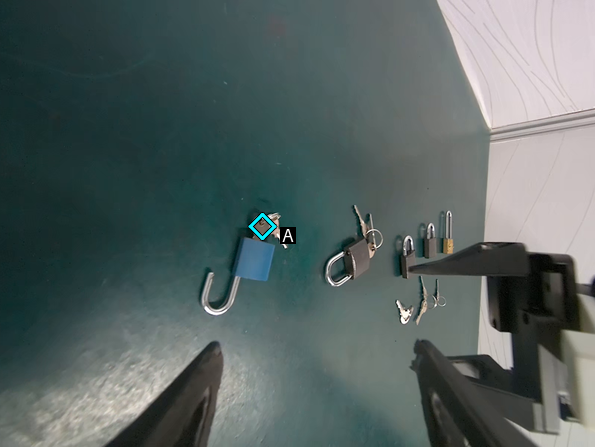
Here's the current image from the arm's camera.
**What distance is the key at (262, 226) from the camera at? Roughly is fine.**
~178 mm

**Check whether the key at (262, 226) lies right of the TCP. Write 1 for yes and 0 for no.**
0

